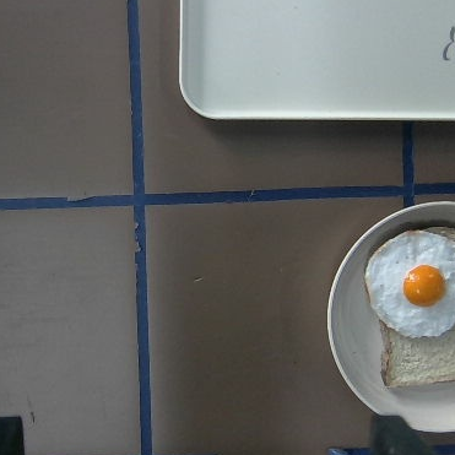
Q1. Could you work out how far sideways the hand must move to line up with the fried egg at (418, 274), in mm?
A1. About 216mm to the right.

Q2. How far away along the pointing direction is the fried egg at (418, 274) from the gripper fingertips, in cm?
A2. Looks like 31.7cm.

